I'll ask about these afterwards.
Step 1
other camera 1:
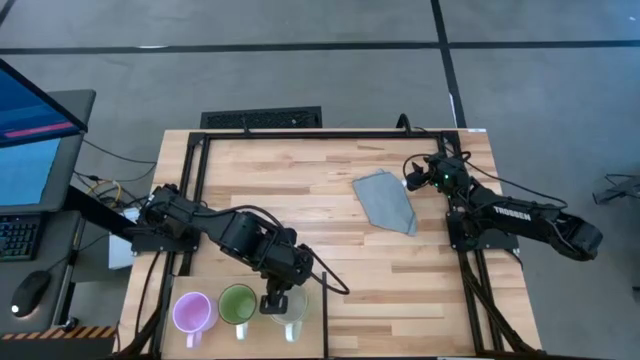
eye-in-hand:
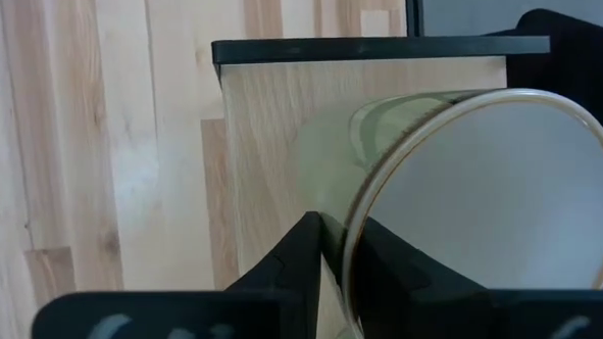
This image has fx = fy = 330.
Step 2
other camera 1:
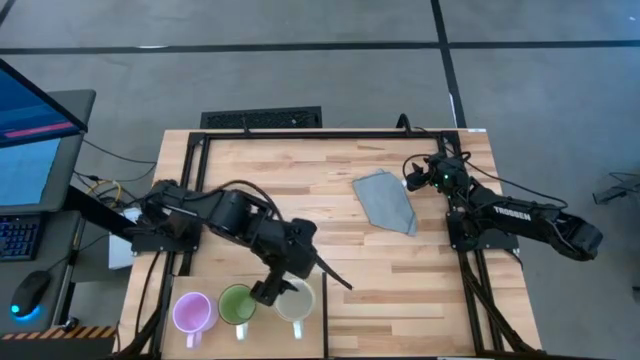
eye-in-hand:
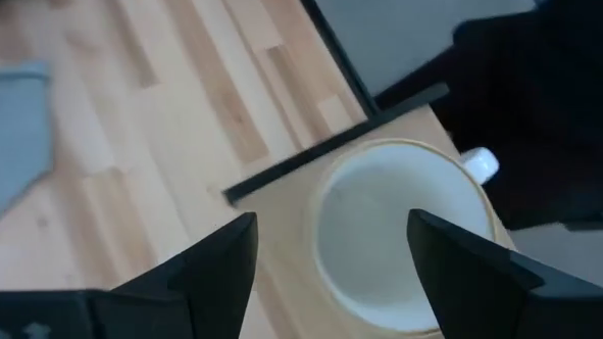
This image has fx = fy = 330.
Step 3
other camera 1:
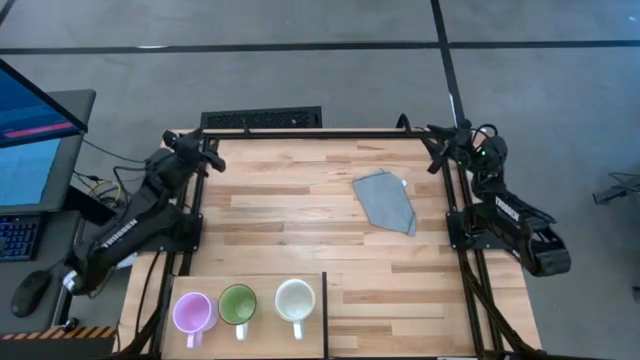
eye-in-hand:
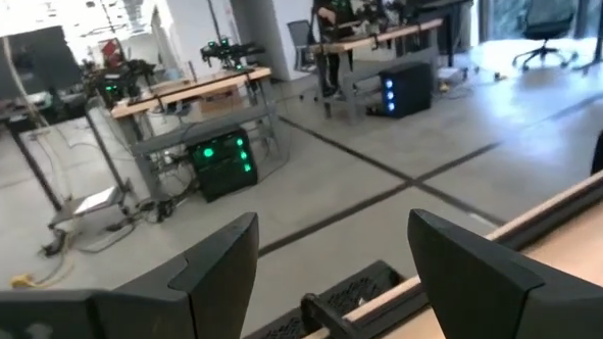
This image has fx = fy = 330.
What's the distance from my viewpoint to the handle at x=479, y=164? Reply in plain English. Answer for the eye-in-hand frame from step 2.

The distance between the camera and the handle at x=479, y=164 comes out to 196 millimeters.

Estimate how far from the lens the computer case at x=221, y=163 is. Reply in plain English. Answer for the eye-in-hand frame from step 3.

From the lens, the computer case at x=221, y=163 is about 2601 millimeters away.

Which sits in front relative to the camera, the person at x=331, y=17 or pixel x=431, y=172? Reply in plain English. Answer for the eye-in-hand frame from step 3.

Between the person at x=331, y=17 and pixel x=431, y=172, the one more in the foreground is pixel x=431, y=172.

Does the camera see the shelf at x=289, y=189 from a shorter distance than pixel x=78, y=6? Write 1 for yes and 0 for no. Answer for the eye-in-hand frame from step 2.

1

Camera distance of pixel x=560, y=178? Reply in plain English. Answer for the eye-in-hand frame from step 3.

The depth of pixel x=560, y=178 is 1934 millimeters.

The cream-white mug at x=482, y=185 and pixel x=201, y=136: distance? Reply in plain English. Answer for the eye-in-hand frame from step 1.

The estimated distance from pixel x=201, y=136 to the cream-white mug at x=482, y=185 is 274 millimeters.

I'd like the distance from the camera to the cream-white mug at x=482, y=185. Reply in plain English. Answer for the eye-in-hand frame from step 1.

The cream-white mug at x=482, y=185 appears at a camera distance of 124 millimeters.

